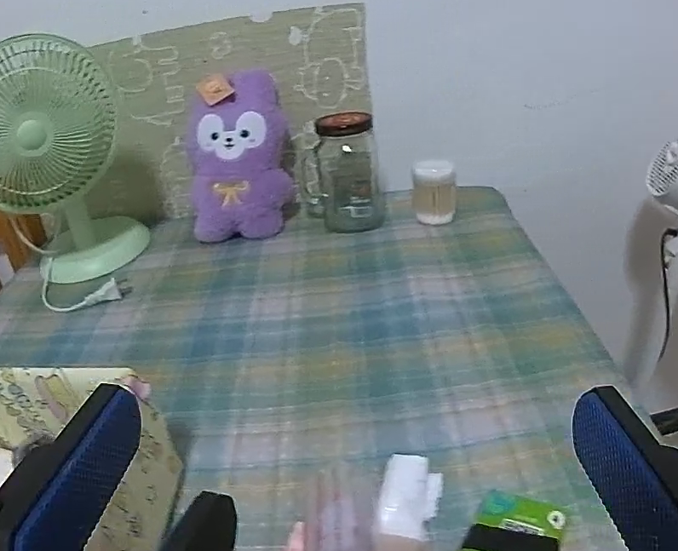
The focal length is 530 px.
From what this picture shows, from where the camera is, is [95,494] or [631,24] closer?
[95,494]

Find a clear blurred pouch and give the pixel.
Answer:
(352,532)

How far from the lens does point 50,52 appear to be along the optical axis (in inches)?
18.88

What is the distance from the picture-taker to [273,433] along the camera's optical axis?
38.2 cm

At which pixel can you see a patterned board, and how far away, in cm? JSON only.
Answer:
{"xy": [309, 55], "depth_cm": 66.7}

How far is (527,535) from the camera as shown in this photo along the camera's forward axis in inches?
9.98

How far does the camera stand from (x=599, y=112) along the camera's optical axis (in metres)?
0.704

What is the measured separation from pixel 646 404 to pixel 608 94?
0.745 metres

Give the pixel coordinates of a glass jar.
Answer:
[352, 175]

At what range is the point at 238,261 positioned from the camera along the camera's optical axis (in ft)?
2.076

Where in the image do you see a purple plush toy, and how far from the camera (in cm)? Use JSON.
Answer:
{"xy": [241, 162], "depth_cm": 64.1}

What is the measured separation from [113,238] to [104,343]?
9.05 inches

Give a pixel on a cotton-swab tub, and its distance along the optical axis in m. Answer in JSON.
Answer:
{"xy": [434, 192], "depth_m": 0.637}

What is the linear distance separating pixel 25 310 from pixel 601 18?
889 millimetres

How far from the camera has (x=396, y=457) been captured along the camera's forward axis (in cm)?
32.8

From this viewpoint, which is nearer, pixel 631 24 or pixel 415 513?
pixel 415 513

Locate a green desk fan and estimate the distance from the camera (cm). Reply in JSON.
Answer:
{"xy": [41, 157], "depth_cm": 51.5}

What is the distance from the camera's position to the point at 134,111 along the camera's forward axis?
69.7 cm

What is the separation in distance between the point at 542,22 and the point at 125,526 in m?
0.749

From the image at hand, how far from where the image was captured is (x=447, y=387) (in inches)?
15.86

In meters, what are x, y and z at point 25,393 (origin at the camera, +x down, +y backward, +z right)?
(0.086, -0.314, -0.218)

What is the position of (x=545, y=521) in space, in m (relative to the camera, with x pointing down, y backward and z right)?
(0.142, -0.260, 0.116)

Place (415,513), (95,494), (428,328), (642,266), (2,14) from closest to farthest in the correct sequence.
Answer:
(95,494) → (415,513) → (428,328) → (2,14) → (642,266)
